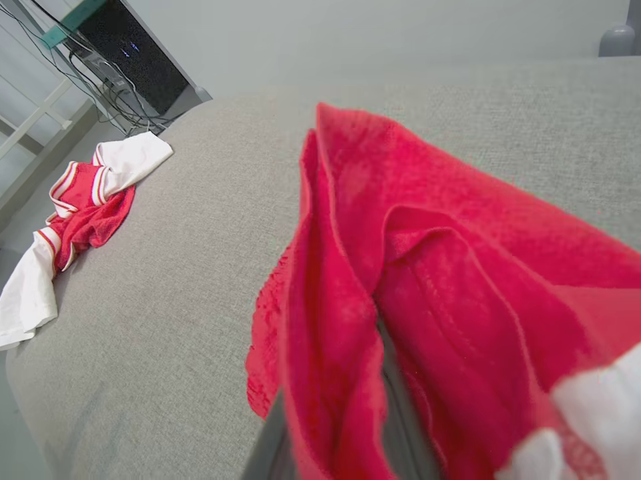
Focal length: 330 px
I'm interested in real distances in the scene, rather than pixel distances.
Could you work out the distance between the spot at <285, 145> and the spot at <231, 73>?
66.7 cm

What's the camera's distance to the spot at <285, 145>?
34.0 cm

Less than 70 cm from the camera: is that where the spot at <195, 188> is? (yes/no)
yes

